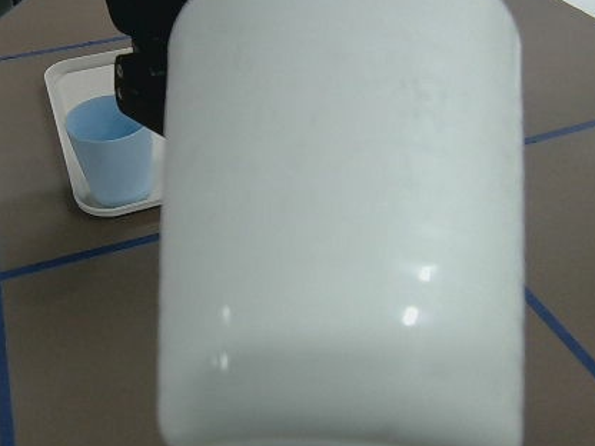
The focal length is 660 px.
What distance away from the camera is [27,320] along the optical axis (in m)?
0.51

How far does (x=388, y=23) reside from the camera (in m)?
0.12

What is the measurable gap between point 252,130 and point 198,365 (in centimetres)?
4.3

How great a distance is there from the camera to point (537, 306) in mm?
532

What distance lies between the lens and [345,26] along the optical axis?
4.84 inches

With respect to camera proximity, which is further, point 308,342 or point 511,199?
point 511,199

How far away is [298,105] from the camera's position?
0.12m

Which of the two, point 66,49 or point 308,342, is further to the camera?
point 66,49

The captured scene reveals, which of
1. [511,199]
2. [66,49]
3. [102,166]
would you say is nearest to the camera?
[511,199]

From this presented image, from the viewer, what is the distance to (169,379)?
12.4 cm

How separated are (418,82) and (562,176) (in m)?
0.58

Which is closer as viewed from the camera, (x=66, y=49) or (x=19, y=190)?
(x=19, y=190)

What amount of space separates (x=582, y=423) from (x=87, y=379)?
0.34 metres

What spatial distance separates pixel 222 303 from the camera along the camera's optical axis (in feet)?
0.38

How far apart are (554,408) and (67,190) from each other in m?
0.46

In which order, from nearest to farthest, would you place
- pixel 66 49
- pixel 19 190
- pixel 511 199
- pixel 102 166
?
pixel 511 199 < pixel 102 166 < pixel 19 190 < pixel 66 49

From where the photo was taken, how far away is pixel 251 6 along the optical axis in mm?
129

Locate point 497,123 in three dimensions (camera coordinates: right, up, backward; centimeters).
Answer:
(3.9, 2.0, -13.3)

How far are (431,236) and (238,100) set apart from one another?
44 mm

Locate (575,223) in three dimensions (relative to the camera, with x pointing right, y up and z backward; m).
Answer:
(0.245, 0.000, -0.605)

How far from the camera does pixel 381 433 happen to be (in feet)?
0.37

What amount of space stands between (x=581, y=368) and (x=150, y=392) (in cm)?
30.5

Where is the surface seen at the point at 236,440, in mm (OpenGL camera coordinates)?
(-11, -38, -117)
